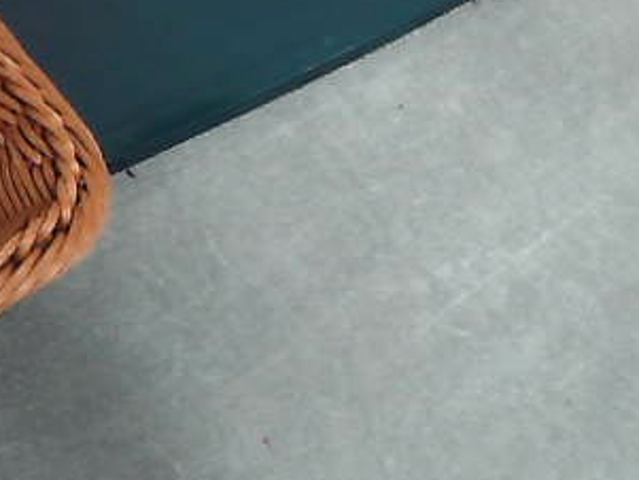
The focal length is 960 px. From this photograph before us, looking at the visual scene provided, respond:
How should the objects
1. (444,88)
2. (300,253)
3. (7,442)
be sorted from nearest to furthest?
(7,442) → (300,253) → (444,88)

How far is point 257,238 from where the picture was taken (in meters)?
0.368

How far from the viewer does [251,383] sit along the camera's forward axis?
34.0cm

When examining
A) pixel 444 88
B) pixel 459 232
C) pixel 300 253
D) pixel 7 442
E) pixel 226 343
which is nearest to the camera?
pixel 7 442

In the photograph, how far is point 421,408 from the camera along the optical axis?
0.353 m

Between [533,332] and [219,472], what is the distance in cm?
14.1

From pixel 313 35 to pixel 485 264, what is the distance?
0.392ft

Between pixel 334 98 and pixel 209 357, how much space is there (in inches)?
5.06

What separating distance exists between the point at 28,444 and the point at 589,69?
0.305m

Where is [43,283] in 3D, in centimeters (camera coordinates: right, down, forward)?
(-7.4, 1.2, 27.3)

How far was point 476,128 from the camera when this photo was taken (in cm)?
42.4

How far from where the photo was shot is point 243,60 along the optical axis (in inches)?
15.74

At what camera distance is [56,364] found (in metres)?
0.325

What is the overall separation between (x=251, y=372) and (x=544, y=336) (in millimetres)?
123

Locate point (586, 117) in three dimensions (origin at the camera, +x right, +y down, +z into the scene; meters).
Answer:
(0.125, -0.058, 0.448)

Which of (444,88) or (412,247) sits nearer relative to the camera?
(412,247)

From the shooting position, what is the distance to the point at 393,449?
1.123ft

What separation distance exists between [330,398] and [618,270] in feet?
0.491

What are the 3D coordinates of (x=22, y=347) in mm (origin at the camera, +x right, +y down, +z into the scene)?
(-95, 35, 324)

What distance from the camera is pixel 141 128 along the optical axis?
371 millimetres

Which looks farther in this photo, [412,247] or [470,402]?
[412,247]

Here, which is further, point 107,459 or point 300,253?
point 300,253

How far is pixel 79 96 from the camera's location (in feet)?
1.214
